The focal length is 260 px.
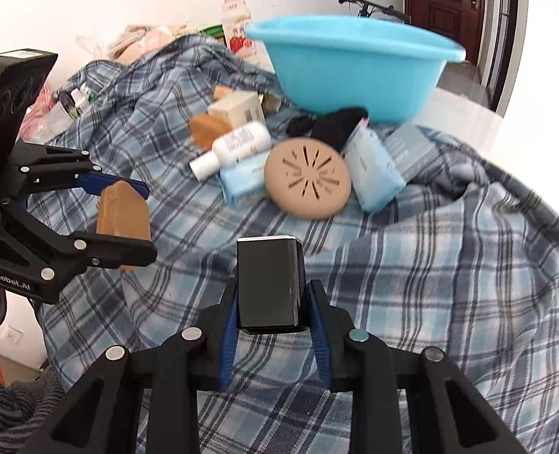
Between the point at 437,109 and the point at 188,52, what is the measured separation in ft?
1.50

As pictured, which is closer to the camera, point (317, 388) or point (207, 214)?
point (317, 388)

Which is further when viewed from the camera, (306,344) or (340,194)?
(340,194)

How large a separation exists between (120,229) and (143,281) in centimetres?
8.8

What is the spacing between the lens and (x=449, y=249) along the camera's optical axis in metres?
0.16

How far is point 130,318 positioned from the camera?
0.610 ft

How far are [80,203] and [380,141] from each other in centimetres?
38.6

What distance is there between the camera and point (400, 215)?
213mm

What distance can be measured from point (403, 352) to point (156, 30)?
66.1cm

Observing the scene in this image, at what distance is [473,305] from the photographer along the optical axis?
5.95 inches

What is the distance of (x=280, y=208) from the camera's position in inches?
9.41

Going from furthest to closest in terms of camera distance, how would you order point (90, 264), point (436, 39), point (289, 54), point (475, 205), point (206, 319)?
point (436, 39) → point (289, 54) → point (475, 205) → point (90, 264) → point (206, 319)

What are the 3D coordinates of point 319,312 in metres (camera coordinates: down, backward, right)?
(0.033, -0.094, 0.015)

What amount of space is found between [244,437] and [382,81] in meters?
0.33

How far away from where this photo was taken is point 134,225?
15.2cm

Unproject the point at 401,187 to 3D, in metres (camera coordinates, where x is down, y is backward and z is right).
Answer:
(-0.031, -0.190, 0.098)

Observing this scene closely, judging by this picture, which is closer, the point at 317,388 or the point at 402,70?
the point at 317,388

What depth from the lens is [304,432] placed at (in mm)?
127

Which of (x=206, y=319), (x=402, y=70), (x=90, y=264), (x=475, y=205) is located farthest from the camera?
(x=402, y=70)

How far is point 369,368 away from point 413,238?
134mm

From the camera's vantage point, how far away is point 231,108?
0.868ft

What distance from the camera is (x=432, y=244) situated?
16.7 cm

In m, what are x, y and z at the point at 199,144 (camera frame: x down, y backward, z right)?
(-0.106, -0.306, -0.102)
